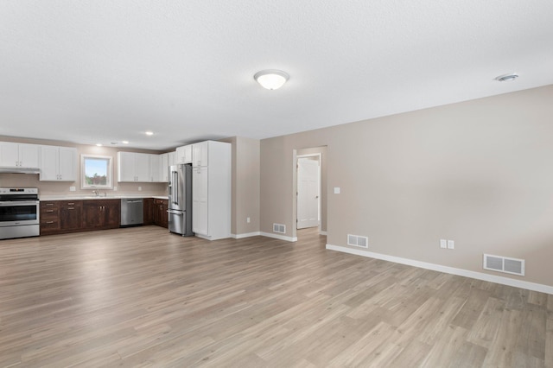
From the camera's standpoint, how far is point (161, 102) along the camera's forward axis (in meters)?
3.85

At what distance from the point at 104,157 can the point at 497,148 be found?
913 cm

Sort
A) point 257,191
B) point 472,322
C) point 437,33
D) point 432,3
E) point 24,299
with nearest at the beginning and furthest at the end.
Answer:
point 432,3
point 437,33
point 472,322
point 24,299
point 257,191

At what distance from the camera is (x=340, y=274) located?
3.85 meters

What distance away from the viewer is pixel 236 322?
97.7 inches

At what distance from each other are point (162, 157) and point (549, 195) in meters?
8.87

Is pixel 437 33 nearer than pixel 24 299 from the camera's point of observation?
Yes

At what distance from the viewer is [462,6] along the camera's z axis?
1836 millimetres

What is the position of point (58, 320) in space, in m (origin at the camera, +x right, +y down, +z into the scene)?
(-2.01, 1.25, 2.51)

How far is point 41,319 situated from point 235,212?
4.13 meters

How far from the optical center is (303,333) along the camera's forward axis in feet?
7.54

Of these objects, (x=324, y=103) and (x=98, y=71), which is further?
(x=324, y=103)

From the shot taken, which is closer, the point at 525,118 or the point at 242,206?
the point at 525,118

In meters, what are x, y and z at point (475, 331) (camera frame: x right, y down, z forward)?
(1.73, 1.28, 2.36)

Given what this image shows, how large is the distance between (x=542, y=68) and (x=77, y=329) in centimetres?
505

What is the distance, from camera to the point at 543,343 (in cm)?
218

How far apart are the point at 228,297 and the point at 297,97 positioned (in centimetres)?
264

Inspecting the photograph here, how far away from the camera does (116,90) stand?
11.1ft

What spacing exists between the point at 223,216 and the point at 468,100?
5089 mm

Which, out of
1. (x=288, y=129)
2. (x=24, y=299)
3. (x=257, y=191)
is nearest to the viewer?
(x=24, y=299)

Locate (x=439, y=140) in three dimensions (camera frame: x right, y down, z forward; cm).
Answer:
(241, -65, 403)

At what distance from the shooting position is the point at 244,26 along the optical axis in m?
2.04

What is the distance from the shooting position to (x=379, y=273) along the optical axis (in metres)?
3.90
